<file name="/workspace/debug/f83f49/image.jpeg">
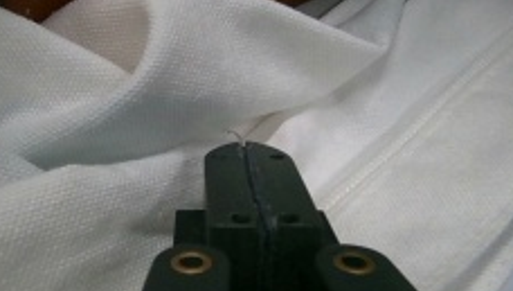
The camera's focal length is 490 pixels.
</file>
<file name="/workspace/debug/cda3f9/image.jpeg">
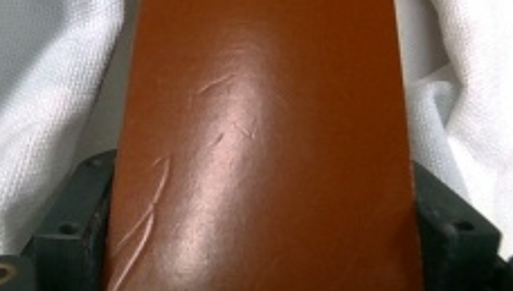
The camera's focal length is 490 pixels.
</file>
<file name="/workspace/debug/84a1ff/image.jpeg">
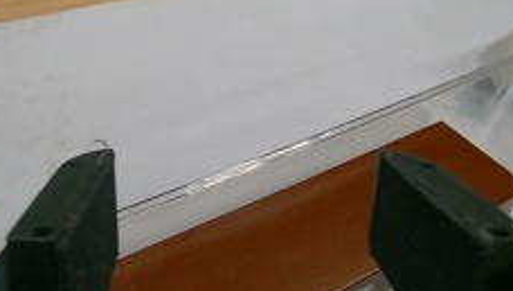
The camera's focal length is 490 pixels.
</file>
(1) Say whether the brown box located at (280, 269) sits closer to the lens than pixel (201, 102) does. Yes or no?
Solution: Yes.
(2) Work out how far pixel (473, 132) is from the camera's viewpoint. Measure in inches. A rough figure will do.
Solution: Approximately 13 inches.
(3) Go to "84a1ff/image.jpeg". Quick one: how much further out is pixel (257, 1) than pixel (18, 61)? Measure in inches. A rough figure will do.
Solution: Around 4 inches, I think.
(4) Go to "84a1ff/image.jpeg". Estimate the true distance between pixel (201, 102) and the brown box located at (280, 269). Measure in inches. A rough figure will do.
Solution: Roughly 7 inches in a straight line.
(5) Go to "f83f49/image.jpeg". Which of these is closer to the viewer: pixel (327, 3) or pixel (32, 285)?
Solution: That would be pixel (32, 285).
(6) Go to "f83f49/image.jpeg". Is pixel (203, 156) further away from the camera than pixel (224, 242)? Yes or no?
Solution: Yes.
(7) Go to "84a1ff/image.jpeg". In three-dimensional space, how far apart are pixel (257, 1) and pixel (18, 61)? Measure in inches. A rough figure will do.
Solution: 8 inches or so.
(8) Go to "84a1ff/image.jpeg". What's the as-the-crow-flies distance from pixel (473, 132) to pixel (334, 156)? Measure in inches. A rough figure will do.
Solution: I get 4 inches.
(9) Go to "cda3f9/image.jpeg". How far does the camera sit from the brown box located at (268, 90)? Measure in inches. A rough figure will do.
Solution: It's about 3 inches away.
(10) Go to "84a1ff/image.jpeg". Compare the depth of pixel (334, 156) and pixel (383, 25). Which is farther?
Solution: It's pixel (383, 25).
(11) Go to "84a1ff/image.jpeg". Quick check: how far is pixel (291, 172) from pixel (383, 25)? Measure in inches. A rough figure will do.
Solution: I'd say 8 inches.
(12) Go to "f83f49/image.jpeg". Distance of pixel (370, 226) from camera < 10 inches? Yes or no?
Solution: Yes.
